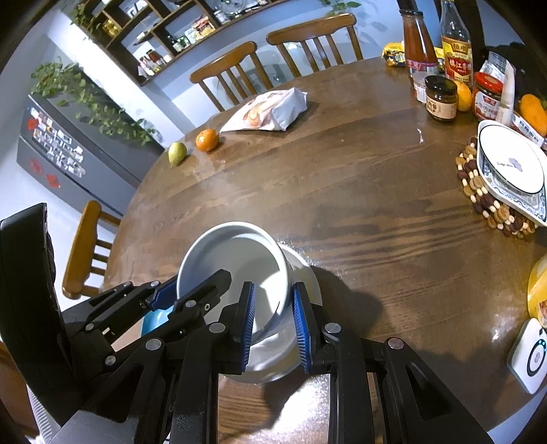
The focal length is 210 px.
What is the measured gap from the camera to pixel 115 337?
0.10m

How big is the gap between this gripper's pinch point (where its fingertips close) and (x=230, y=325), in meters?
0.05

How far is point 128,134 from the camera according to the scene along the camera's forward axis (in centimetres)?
108.5

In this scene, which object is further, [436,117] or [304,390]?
[436,117]

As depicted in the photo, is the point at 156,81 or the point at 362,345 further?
the point at 156,81

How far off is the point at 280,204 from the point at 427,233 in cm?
20.4

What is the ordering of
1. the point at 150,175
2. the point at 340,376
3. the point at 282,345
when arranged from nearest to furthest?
the point at 340,376 → the point at 282,345 → the point at 150,175

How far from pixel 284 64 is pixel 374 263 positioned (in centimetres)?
141.8

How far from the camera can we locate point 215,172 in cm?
43.3

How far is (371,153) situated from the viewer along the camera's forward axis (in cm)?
27.2

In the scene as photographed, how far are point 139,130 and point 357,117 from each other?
1501mm

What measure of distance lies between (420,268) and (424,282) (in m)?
0.02

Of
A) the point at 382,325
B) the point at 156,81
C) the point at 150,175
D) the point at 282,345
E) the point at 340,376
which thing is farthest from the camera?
the point at 156,81

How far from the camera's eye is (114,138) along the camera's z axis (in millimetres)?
1005

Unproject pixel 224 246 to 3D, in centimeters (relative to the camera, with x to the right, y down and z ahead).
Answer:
(-3.5, 0.9, 15.2)

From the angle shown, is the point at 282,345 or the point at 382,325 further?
the point at 382,325

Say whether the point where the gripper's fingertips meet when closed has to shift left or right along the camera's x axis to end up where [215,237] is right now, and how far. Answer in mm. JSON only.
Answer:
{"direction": "left", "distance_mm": 41}

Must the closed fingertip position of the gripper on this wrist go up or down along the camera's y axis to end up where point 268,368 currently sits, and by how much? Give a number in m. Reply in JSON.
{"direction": "down", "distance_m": 0.076}

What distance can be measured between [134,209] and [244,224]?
2.119ft

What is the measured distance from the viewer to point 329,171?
29.4cm

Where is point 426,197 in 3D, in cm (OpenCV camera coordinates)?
(19.1, -4.4, 20.6)

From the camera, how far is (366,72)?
38.8 cm

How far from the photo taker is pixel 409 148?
0.25 metres

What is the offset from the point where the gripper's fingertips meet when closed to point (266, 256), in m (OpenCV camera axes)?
(-0.005, -0.019, 0.031)

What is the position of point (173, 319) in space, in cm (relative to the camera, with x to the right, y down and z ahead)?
(-5.6, 4.8, 10.3)

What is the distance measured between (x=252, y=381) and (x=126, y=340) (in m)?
0.36

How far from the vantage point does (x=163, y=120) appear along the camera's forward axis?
1.20 m
